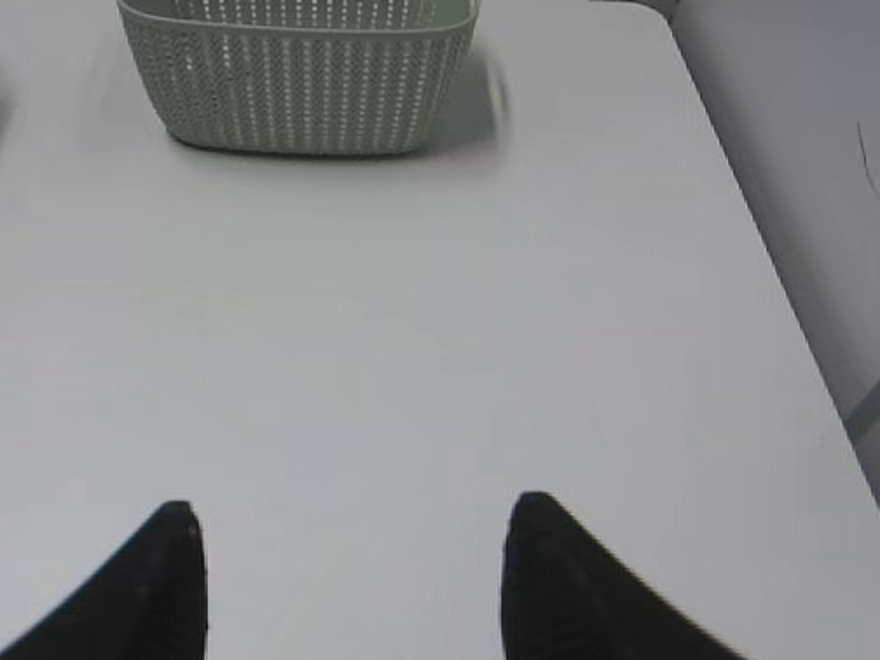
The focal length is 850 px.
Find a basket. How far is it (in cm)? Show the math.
Pixel: (278, 77)
Edge pixels: (142, 77), (453, 77)
Apparent size = 453 - 142 = 311 px
Physical size ≈ 17.1 cm
Distance from the camera = focal length × physical size / apparent size = 850 × 17.1 / 311 = 46.7 cm
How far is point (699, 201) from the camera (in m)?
0.50
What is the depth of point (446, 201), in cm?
49.5
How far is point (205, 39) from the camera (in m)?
0.45
